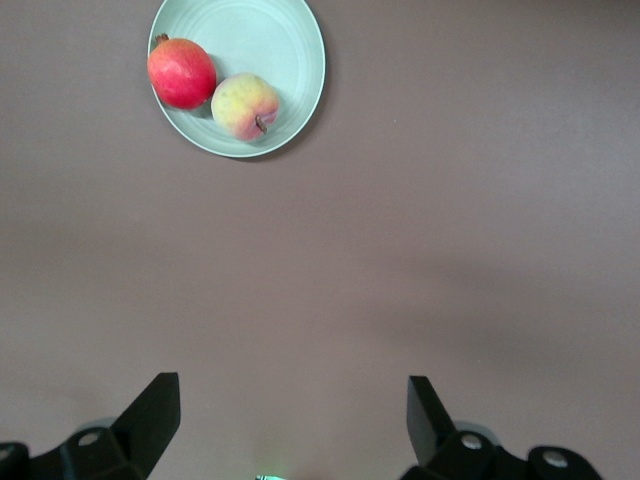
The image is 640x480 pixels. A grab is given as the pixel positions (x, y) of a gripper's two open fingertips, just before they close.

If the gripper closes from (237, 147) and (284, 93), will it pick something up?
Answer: No

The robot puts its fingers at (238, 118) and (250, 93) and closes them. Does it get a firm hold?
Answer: No

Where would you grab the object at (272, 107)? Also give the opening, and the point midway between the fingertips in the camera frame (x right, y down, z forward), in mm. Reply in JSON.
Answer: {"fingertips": [[231, 141], [259, 71]], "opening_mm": 90, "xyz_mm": [-95, -166, 476]}

